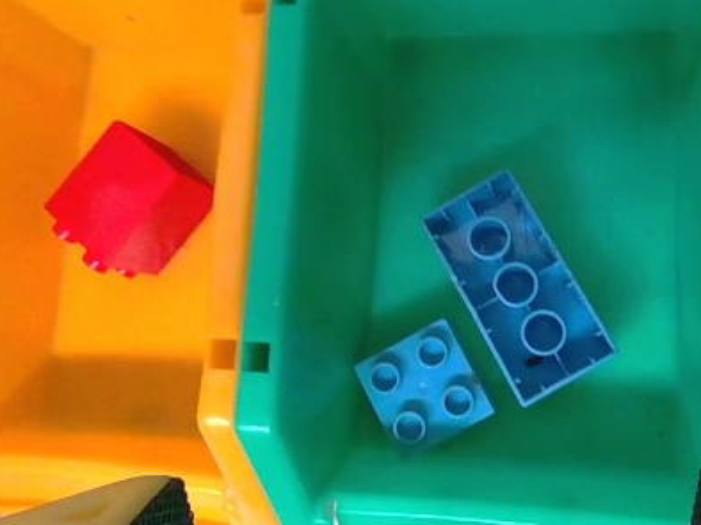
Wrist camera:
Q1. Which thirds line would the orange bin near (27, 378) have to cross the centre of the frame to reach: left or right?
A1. right

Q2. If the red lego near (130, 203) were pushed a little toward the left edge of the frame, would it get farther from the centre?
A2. yes

